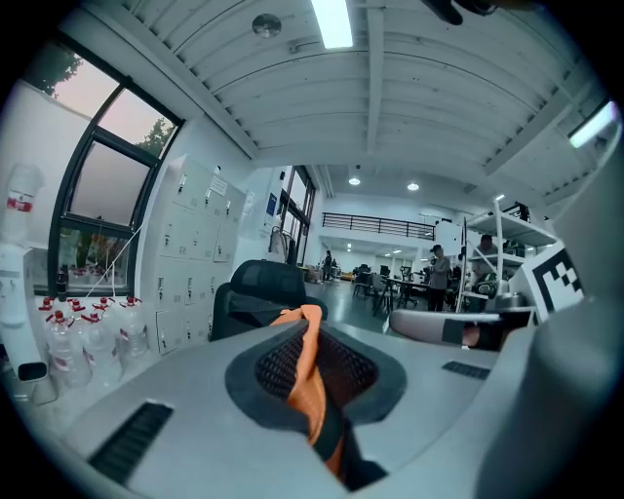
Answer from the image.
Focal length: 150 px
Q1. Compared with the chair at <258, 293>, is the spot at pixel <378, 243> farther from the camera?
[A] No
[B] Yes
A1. [B] Yes

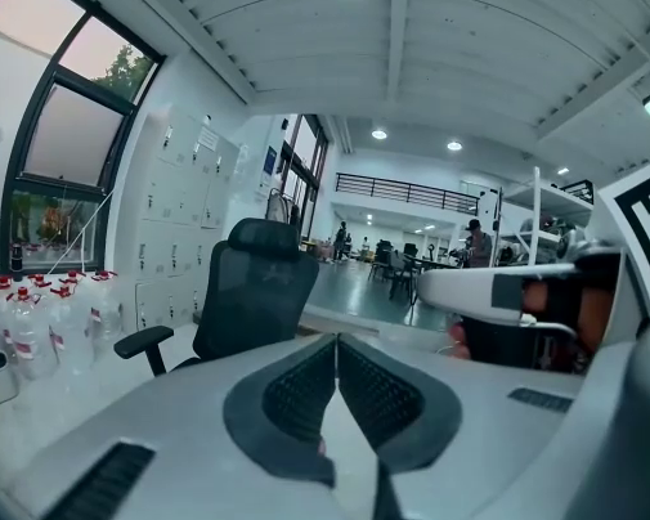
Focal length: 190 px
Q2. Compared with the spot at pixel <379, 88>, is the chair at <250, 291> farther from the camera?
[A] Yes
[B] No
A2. [B] No

